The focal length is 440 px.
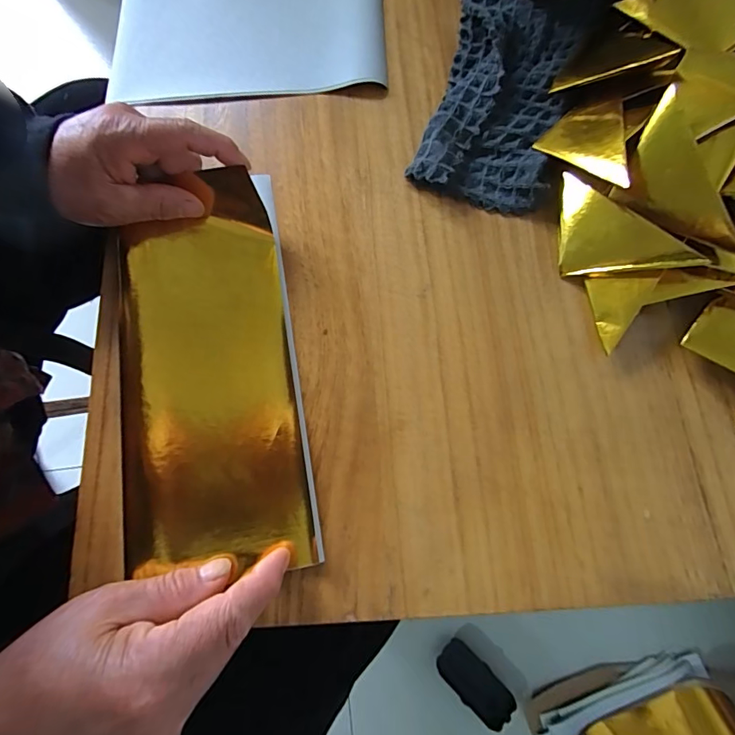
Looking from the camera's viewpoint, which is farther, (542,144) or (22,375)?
(22,375)

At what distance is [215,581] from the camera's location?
0.758ft

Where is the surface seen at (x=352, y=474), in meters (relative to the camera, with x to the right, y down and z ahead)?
(-0.008, 0.059, 0.263)

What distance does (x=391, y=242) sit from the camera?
28.5 cm

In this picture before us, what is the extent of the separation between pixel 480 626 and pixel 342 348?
0.581 metres

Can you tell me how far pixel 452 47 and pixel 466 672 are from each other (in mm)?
747

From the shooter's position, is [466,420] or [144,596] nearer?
[144,596]

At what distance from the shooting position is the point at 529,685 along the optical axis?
65.6 centimetres

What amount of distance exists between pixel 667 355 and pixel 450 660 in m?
0.571

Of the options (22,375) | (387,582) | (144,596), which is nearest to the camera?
(144,596)

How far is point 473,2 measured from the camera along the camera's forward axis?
305mm

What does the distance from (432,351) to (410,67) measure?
0.223 meters

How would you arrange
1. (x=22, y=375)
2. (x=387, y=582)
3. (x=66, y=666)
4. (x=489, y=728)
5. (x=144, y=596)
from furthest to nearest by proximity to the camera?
(x=489, y=728), (x=22, y=375), (x=387, y=582), (x=144, y=596), (x=66, y=666)

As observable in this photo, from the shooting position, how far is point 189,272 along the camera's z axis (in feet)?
0.899

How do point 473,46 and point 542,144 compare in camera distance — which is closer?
point 542,144

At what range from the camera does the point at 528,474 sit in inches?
10.26

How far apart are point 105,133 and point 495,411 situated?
0.274 metres

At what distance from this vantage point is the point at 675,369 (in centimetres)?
26.7

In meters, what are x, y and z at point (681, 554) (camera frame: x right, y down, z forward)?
(0.170, 0.098, 0.251)

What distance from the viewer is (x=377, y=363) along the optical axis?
27.2 centimetres

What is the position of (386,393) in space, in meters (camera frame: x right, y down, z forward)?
(0.012, 0.013, 0.270)

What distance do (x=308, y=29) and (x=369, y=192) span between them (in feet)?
0.522

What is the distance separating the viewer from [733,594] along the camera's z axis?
24.6cm
